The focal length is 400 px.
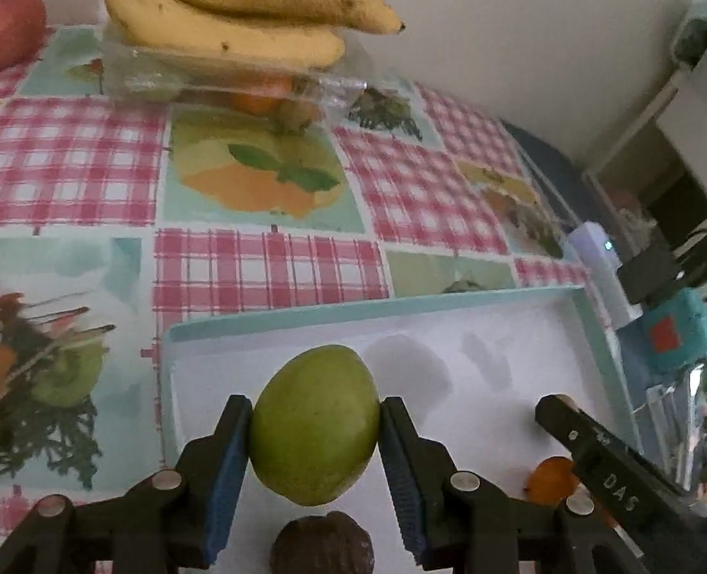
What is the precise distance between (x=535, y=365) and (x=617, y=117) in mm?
533

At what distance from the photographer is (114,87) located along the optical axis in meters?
0.189

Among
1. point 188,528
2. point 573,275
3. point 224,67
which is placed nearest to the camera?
point 188,528

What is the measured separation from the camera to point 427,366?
207 mm

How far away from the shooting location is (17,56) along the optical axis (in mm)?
185

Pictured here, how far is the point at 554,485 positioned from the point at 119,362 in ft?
0.741

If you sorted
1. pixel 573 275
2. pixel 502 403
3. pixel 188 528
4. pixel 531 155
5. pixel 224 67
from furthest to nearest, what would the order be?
pixel 531 155, pixel 573 275, pixel 502 403, pixel 224 67, pixel 188 528

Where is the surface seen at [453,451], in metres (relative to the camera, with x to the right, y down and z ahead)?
(0.053, 0.084, 0.188)

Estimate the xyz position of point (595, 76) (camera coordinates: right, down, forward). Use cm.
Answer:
(36.2, -30.6, 43.9)

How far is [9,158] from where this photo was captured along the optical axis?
0.152m

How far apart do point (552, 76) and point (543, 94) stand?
3.3 cm

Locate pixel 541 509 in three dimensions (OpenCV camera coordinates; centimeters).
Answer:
(4.4, 4.9, 7.2)

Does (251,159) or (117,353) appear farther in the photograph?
(251,159)

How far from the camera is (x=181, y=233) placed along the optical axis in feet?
0.588

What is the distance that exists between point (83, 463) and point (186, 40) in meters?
0.219

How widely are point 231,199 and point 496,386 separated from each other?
18.8cm

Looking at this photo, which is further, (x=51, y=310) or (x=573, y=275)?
(x=573, y=275)

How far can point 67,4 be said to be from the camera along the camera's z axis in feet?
0.729

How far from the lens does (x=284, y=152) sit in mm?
245

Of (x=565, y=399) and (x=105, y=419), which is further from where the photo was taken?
(x=565, y=399)

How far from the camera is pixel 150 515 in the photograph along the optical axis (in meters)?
0.059

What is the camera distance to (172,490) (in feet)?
0.220

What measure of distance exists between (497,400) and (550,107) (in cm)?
46.4
